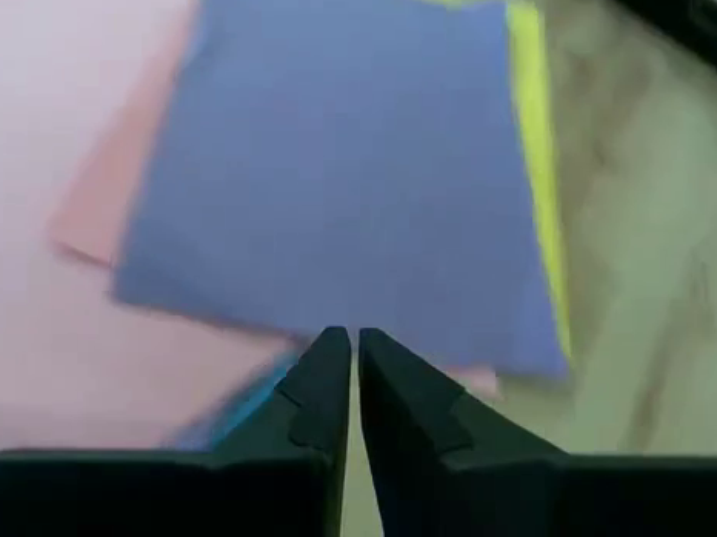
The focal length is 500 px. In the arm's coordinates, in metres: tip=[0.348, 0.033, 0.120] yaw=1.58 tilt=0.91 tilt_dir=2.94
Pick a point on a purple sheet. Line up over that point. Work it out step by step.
Purple sheet: at (334, 211)
Spot straight below the gripper: (250, 452)
Gap right in the image ≈ 0.041 m
Gap up in the image ≈ 0.132 m
Image right, in the arm's axes = (cos(yaw), sin(yaw)) = (cos(1.58), sin(1.58)) = (-0.009, 1.000)
Image up, in the arm's axes = (-sin(yaw), cos(yaw)) = (-1.000, -0.009)
Move = gap right × image right + gap up × image up = 0.041 × (-0.009, 1.000) + 0.132 × (-1.000, -0.009) = (-0.132, 0.040) m
Goal = tip + move = (0.348, 0.033) + (-0.132, 0.040) = (0.216, 0.073) m
Length of the move = √((-0.132)² + 0.040²) = 0.138 m
Lined up before moving (within 0.02 m)? 0.138 ≥ 0.02, so no
